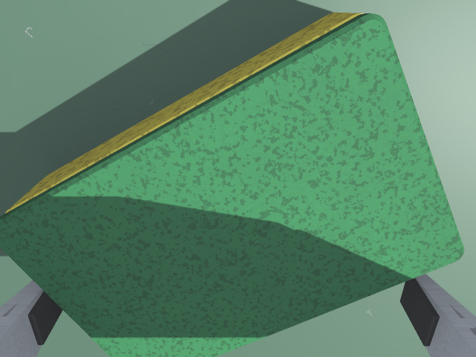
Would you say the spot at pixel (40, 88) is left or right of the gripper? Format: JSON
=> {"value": "left"}
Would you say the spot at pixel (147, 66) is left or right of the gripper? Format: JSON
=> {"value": "left"}
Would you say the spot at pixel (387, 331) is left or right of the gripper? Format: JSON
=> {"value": "right"}
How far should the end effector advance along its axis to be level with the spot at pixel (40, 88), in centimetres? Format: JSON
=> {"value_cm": 2.2}
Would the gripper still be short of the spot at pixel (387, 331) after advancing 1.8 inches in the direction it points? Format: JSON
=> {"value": false}
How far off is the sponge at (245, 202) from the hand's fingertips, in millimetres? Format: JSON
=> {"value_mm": 36}
